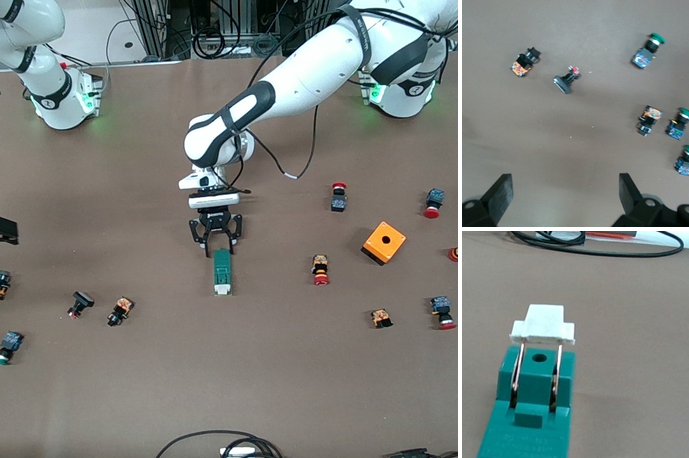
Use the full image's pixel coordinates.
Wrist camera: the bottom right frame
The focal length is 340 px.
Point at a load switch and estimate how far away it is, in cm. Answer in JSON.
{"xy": [526, 455], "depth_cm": 16.2}
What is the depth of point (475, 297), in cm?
36.1
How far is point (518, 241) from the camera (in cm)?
51.9
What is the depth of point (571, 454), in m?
0.204
